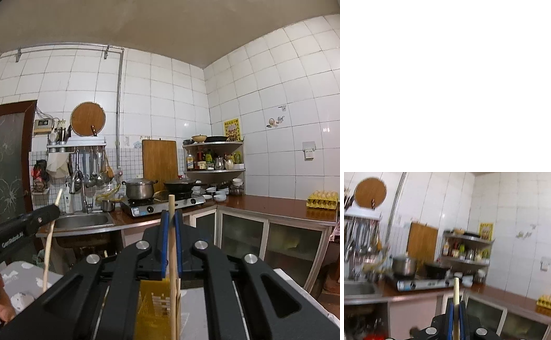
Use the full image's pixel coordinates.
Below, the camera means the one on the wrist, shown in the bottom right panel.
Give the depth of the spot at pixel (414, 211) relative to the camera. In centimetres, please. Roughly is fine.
Around 161 cm.

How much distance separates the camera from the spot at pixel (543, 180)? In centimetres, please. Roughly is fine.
Its depth is about 142 cm.

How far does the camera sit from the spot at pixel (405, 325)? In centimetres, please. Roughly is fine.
Looks like 107 cm.

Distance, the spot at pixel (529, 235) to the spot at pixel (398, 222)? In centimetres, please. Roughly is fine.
Roughly 167 cm.

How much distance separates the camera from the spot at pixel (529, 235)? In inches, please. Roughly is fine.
The spot at pixel (529, 235) sits about 63 in away.

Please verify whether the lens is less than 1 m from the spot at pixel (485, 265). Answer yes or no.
no

